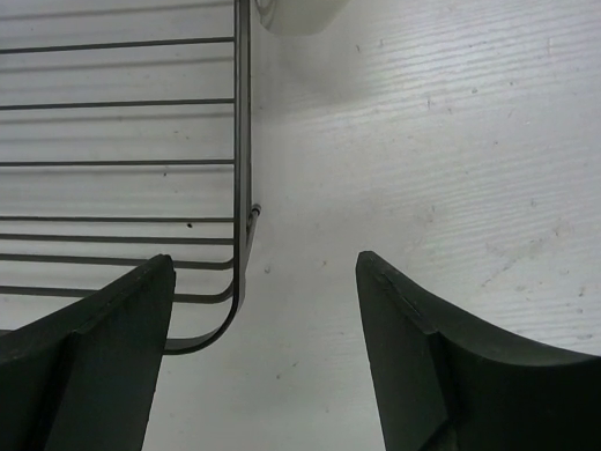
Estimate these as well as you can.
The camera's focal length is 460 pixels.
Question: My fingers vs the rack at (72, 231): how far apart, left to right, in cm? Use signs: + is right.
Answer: -11.9

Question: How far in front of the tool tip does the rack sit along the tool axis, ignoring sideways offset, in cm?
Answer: 8.1

